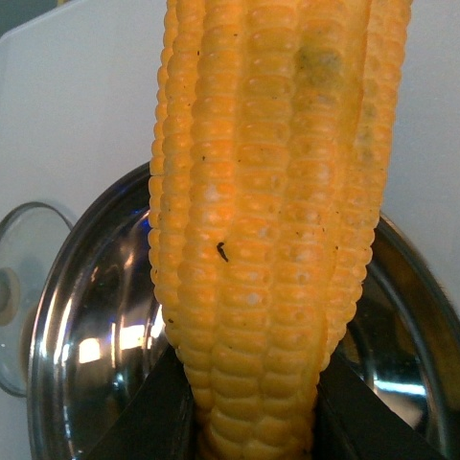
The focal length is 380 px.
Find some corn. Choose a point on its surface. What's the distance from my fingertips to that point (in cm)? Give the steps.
Where the fingertips would meet: at (242, 320), depth ~ 10.0 cm
Corn: at (279, 88), depth ~ 6.6 cm
Forward = object depth - fingertip depth = 6.6 - 10.0 = -3.4 cm
Right of the fingertips ~ 0.4 cm
Down from the fingertips ~ -4.8 cm
Distance = sqrt(forward**2 + right**2 + down**2) = sqrt((-3.4)**2 + 0.4**2 + (-4.8)**2) = 5.9 cm
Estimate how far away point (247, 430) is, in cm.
6.9
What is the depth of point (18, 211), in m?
0.50
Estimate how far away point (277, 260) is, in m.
0.07
